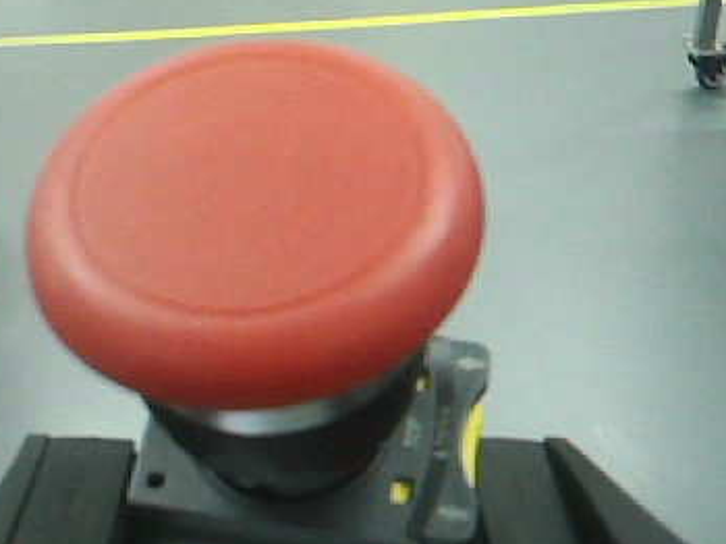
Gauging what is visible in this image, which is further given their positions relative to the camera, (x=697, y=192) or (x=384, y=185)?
(x=697, y=192)

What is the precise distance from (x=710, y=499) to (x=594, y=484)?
56.96 inches

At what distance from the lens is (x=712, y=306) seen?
1.778 m

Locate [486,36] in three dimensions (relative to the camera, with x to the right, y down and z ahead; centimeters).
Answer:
(32.1, -61.9, 270.2)

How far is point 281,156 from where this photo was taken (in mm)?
93

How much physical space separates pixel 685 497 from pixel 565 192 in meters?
0.783

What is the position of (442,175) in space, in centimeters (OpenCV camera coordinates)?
(0.7, -0.8, 9.0)

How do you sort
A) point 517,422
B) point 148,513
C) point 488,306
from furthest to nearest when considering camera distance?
point 488,306 → point 517,422 → point 148,513

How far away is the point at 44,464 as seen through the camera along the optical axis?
0.107 meters

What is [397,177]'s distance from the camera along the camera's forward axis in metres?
0.090

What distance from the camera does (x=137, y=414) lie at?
5.254 ft

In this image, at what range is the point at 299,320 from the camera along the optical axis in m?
0.083

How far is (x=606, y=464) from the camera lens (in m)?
1.501

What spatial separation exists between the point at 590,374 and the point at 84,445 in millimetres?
1593

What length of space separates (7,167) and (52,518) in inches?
90.57

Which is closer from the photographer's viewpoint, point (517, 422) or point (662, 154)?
point (517, 422)

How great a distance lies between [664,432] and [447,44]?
141.8cm

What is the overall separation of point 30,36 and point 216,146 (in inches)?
117.58

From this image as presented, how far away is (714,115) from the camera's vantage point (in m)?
2.308

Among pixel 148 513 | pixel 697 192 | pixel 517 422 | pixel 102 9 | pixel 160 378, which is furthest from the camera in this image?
pixel 102 9

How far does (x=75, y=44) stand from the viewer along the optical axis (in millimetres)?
2794

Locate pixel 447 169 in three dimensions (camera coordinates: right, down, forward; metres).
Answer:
(0.007, -0.009, 0.091)
